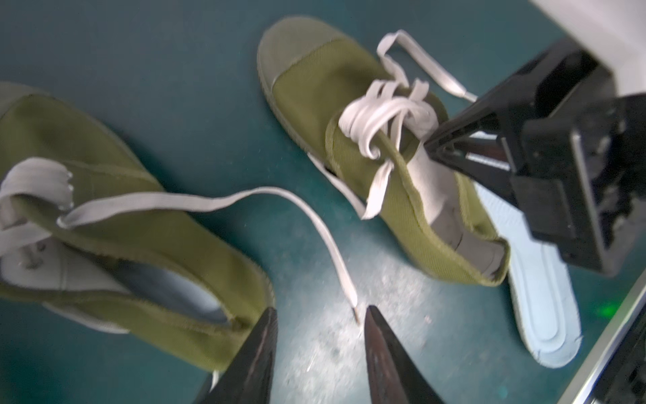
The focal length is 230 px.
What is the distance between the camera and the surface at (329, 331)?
about 201 mm
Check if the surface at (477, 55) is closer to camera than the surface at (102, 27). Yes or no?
no
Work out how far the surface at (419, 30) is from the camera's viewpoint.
about 242 mm
